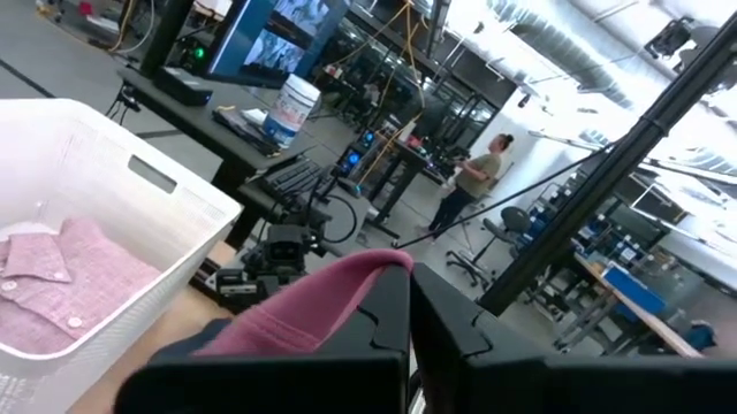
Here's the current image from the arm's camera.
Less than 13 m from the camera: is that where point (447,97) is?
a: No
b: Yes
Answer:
b
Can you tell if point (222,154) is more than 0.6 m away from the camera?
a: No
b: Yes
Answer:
b
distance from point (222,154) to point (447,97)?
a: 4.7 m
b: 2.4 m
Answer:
a
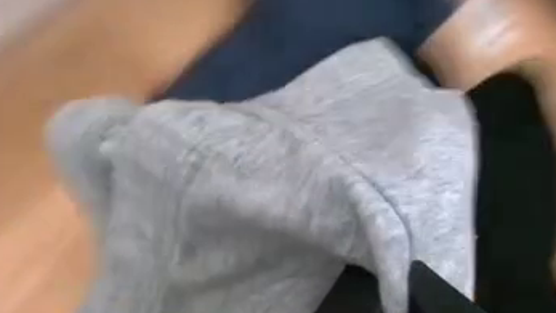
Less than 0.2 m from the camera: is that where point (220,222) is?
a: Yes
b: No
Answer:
a
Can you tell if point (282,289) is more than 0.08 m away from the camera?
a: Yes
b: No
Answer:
a
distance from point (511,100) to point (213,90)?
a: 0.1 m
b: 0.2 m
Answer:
b
